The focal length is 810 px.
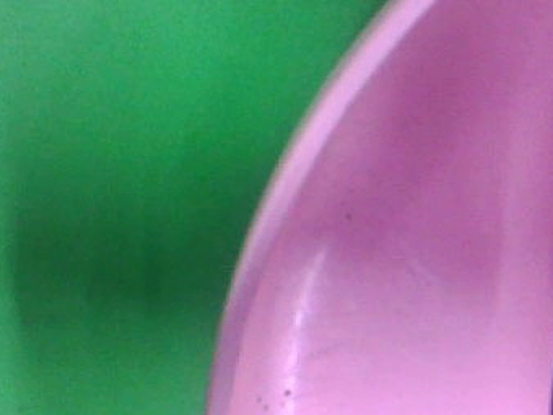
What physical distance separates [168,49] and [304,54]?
0.90 inches

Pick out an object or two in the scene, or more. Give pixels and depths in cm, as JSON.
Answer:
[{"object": "pink plate", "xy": [446, 342], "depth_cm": 13.8}]

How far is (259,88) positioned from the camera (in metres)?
0.136

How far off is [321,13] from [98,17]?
0.037 m

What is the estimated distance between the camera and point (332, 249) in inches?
5.17

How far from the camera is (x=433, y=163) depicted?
5.10 inches

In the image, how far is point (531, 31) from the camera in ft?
0.408

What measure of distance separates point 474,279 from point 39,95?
0.078 meters

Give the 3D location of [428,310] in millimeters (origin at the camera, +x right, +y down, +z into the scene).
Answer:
(25, 17, 136)

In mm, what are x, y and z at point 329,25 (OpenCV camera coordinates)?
(9, -30, 134)

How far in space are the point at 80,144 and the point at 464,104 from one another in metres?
0.063

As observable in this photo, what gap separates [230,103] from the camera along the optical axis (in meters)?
0.136

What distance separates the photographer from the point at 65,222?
13.9 cm

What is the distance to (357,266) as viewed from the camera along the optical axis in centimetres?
13.3

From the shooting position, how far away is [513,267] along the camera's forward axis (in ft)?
0.445
